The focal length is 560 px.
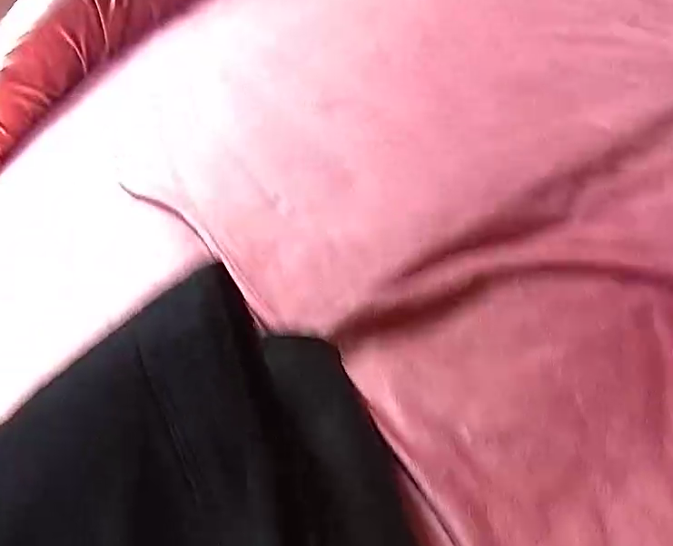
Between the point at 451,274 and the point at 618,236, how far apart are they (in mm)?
70

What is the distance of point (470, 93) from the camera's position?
0.298m

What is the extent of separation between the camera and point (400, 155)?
0.288m

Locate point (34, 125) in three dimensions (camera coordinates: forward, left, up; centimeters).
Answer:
(99.6, 57.9, 33.8)

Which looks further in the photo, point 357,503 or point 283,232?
point 283,232

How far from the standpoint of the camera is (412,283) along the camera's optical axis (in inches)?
9.03

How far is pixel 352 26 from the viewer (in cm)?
44.6

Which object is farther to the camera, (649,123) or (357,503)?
(649,123)

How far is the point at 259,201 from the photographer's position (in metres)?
0.324

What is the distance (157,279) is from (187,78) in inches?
13.32

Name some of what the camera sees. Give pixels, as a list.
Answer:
- folded pants [111, 534]

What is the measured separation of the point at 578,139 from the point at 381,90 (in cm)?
14.2

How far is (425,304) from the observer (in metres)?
0.222

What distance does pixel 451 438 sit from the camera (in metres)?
0.186

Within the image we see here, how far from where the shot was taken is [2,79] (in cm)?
93.5

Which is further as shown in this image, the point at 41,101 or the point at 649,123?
the point at 41,101

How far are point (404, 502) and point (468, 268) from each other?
95mm

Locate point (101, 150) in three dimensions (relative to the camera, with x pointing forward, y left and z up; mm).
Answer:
(590, 256, 153)
